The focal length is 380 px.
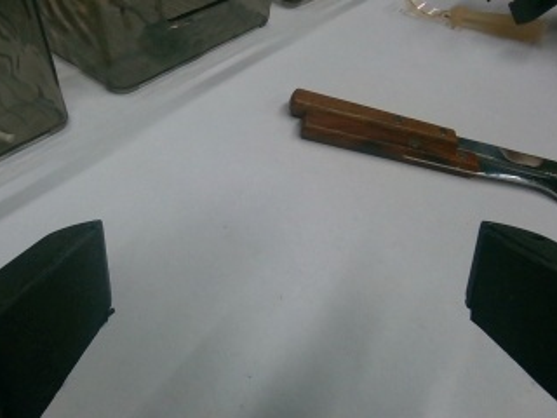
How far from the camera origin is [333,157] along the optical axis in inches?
8.17

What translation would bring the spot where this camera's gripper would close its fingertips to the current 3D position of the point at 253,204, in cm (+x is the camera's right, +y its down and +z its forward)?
(-1.4, -1.0, 6.2)

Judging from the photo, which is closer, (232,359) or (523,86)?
(232,359)

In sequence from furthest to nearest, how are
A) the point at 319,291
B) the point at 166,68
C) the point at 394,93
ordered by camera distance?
the point at 394,93 → the point at 166,68 → the point at 319,291

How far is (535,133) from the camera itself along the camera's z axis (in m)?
0.258

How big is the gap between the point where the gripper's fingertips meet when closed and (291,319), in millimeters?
45

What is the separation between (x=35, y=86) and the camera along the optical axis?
0.529 ft

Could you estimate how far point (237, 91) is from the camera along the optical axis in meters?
0.232

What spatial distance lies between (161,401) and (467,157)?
191mm

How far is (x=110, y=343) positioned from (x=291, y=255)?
0.077 meters

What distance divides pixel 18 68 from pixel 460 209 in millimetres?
215

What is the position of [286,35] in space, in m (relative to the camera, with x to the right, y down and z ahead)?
(0.006, -0.133, 0.290)

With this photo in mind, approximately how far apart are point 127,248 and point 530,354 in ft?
0.435

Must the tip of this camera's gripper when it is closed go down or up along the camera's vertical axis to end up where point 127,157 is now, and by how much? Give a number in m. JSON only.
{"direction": "up", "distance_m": 0.033}

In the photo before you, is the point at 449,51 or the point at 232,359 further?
the point at 449,51

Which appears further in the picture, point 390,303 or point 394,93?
point 394,93

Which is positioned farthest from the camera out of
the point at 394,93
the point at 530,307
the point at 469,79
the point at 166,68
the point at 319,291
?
the point at 469,79

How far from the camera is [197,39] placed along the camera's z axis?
0.777 ft

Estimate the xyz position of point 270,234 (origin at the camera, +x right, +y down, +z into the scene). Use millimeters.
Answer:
(-4, 11, 167)

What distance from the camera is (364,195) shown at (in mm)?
193

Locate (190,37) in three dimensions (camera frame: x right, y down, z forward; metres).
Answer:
(-0.054, -0.106, 0.230)

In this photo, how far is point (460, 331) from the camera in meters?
0.153

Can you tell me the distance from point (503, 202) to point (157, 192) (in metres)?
0.178

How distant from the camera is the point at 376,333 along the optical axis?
5.75 inches

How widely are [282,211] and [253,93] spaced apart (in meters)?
0.094

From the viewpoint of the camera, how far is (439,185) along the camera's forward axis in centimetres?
20.8

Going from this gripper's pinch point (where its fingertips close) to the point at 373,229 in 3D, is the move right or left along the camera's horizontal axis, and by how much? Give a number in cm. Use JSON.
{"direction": "right", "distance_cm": 4.2}
